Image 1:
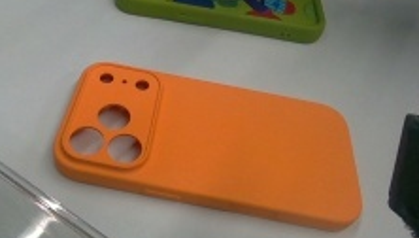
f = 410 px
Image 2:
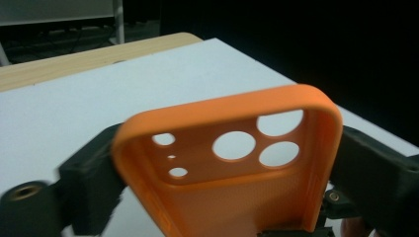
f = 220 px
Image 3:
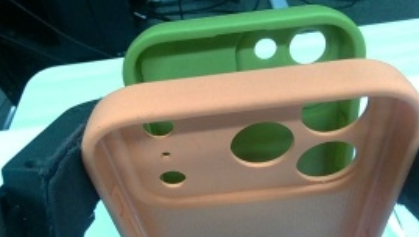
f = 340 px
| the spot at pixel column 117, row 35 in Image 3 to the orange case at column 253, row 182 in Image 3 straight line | 1.248 meters |
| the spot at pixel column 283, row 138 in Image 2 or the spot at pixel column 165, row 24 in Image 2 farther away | The spot at pixel column 165, row 24 in Image 2 |
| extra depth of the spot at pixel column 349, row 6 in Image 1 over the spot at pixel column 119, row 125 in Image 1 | 0.134 meters |
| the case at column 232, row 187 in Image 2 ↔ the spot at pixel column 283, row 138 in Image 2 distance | 0.030 meters |
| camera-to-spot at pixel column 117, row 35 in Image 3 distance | 1.242 meters |
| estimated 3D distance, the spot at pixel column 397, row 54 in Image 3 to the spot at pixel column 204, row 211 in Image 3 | 0.301 meters |
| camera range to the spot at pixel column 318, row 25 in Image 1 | 0.299 meters |
